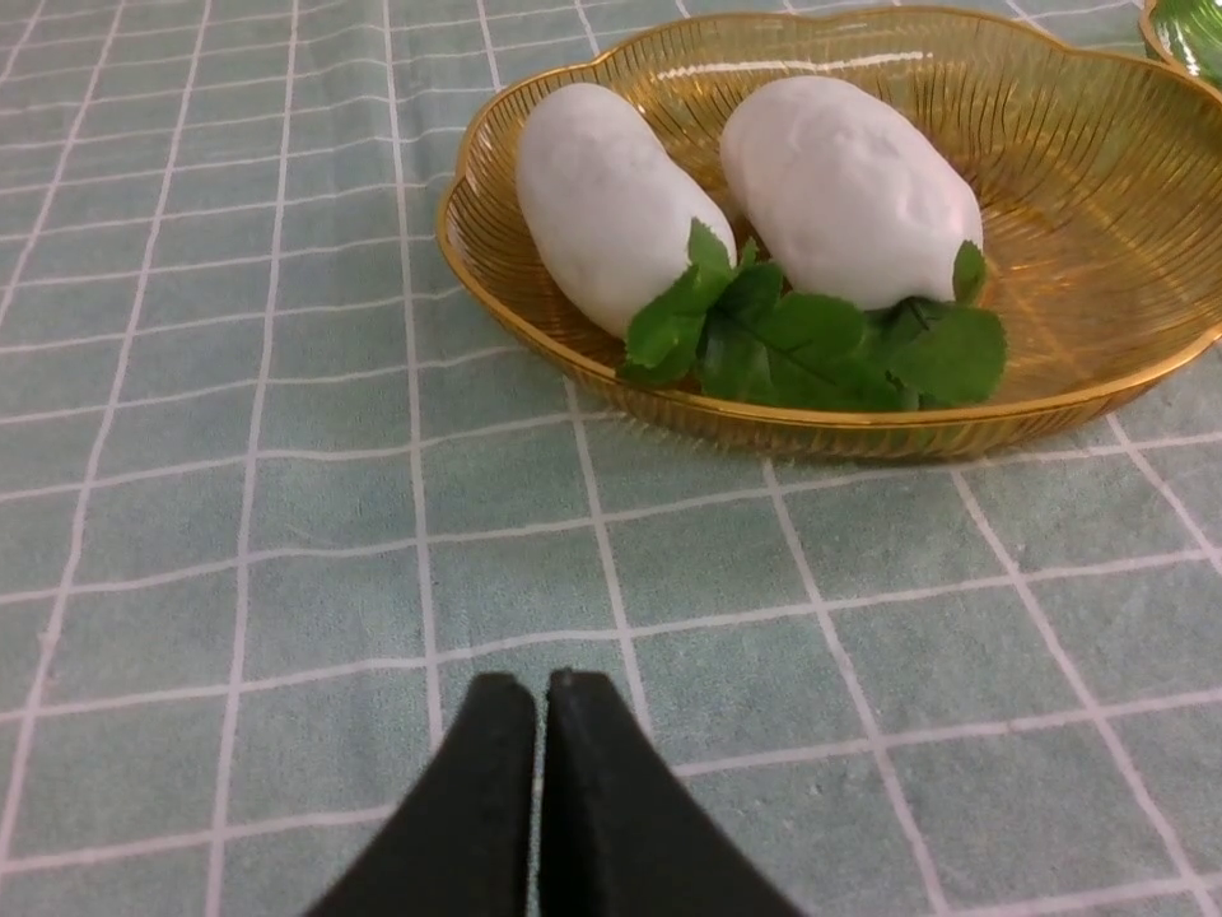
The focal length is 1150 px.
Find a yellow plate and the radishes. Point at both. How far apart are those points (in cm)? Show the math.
Yellow plate: at (1133, 242), depth ≈ 36.8 cm
Radishes: at (611, 205), depth ≈ 32.7 cm
Difference in the image plane ≈ 17.0 cm
Depth difference = 36.8 - 32.7 = 4.1 cm
Distance = √(difference in the image plane² + depth difference²) = √(17.0² + 4.1²) = 17.5 cm
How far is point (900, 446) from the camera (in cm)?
28.6
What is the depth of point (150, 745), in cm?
26.6
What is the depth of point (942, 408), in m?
0.279
